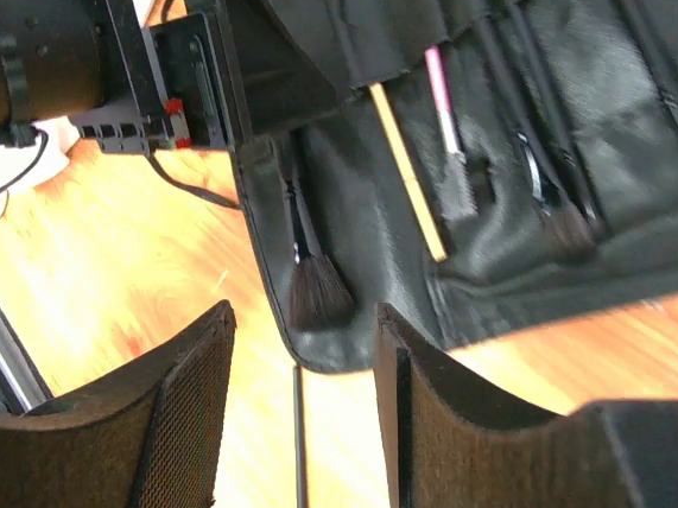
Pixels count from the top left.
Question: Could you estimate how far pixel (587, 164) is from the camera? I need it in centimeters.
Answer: 21.1

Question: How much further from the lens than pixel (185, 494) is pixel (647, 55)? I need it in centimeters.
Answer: 10.2

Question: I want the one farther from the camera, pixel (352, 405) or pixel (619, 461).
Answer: pixel (352, 405)

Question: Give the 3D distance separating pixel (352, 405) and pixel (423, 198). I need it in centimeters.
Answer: 11.8

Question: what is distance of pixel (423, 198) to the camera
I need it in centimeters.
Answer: 24.9

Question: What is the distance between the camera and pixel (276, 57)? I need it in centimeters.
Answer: 22.1

